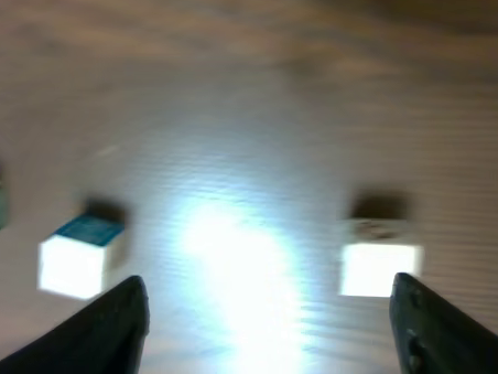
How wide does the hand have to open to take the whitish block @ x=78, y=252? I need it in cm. Around 3.8 cm.
